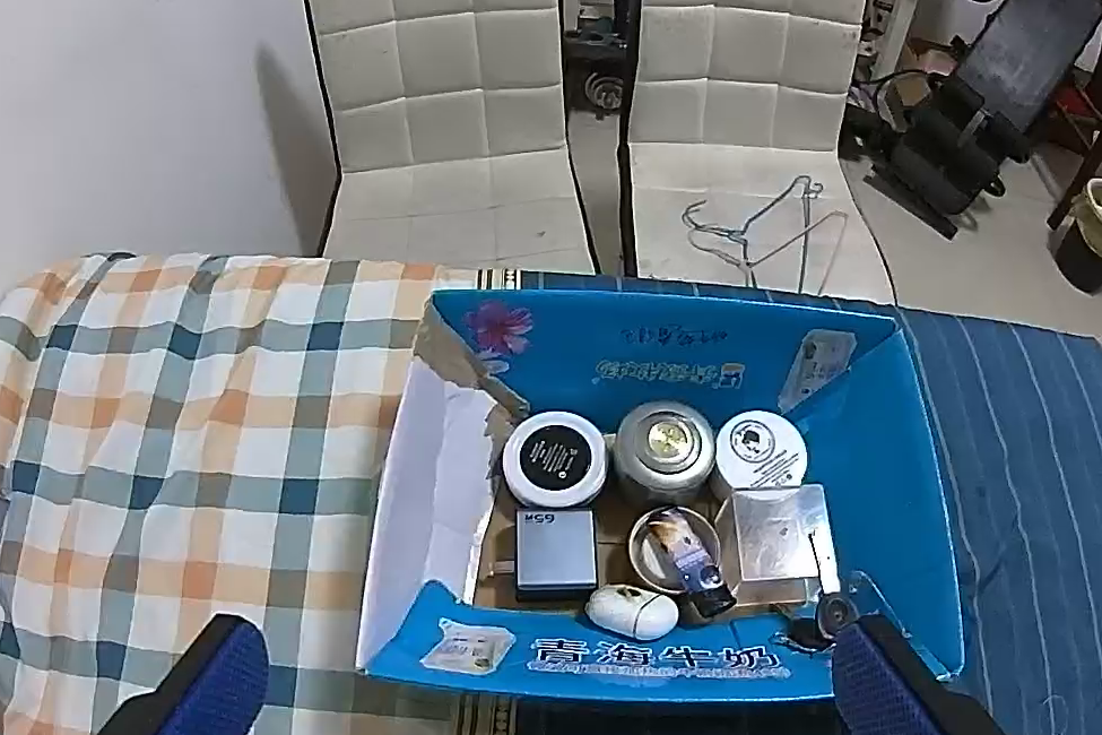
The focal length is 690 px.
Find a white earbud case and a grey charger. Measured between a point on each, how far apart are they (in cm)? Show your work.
White earbud case: pixel (633, 610), depth ≈ 41.7 cm
Grey charger: pixel (556, 547), depth ≈ 45.3 cm
Offset in the image plane ≈ 5.8 cm
Depth offset = 45.3 - 41.7 = 3.6 cm
Distance = √(offset in the image plane² + depth offset²) = √(5.8² + 3.6²) = 6.8 cm
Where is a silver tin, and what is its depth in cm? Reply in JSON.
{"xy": [664, 451], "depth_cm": 46.5}
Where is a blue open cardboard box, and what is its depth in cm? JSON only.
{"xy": [927, 440], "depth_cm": 40.4}
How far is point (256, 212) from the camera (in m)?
1.150
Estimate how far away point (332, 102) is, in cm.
103.6
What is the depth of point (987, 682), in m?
0.426
